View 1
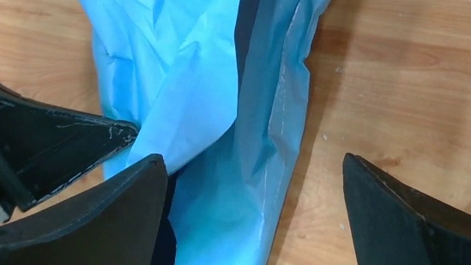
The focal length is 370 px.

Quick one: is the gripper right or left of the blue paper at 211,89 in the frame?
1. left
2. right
2. right
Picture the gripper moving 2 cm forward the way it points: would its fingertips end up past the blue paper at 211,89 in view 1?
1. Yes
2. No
2. No
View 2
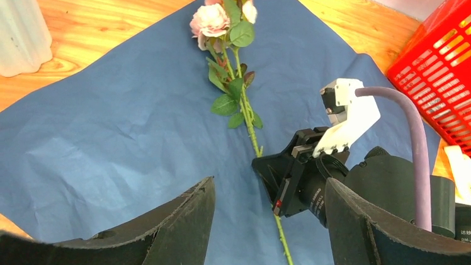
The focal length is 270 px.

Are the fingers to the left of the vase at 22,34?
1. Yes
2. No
2. No
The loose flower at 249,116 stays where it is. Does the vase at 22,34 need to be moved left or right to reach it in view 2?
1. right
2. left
1. right
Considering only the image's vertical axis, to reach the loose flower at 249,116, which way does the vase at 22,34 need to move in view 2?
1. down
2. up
1. down
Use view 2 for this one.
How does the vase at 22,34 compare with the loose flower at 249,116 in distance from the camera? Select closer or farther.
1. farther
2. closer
2. closer
